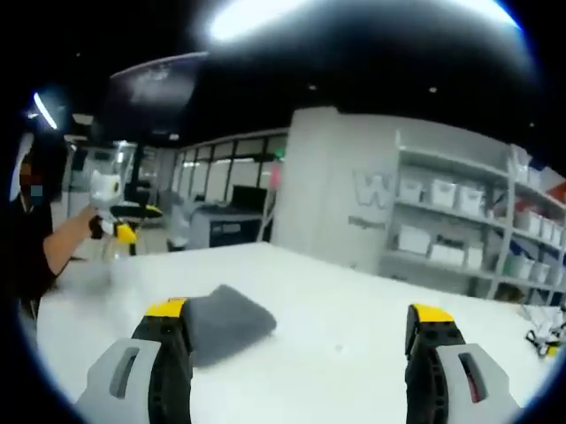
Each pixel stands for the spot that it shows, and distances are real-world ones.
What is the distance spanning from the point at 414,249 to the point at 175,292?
7.295 feet

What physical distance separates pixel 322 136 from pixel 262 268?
2.474 metres

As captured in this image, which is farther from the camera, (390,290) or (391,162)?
(391,162)

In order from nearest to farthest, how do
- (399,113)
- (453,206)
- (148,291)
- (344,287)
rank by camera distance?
(148,291) → (344,287) → (453,206) → (399,113)

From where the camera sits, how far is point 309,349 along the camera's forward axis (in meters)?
0.322

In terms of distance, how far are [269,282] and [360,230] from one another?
213.3 cm

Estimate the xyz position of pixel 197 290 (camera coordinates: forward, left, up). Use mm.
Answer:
(460, 280, -200)

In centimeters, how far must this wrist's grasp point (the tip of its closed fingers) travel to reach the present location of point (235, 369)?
25.1

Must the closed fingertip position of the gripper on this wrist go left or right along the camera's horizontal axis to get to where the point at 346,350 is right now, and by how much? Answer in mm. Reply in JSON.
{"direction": "right", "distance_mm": 99}

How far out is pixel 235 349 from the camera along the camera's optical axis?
0.892 feet

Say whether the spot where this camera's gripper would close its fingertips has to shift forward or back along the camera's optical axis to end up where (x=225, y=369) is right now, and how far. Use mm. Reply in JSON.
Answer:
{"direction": "forward", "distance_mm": 97}

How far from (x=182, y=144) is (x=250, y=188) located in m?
3.650

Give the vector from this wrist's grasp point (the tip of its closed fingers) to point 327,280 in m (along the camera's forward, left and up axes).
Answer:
(0.597, -0.120, -0.187)

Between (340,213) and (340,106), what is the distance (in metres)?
1.712

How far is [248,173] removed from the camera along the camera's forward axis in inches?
159.58

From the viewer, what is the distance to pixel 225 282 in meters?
0.551

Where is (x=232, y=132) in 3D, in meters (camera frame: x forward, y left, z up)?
(4.191, 1.597, 2.231)

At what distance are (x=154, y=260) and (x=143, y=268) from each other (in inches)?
3.33

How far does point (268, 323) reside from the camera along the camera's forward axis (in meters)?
0.330

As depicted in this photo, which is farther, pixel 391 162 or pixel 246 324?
pixel 391 162

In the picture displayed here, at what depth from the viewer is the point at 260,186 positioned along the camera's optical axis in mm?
3926

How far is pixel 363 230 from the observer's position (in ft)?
8.156

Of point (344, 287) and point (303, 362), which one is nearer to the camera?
point (303, 362)

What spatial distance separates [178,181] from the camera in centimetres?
520.3

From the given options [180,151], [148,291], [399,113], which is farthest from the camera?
[180,151]

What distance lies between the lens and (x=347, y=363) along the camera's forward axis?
11.08 inches

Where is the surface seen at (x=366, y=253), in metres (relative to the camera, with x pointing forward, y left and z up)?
(2.459, -0.995, -0.451)
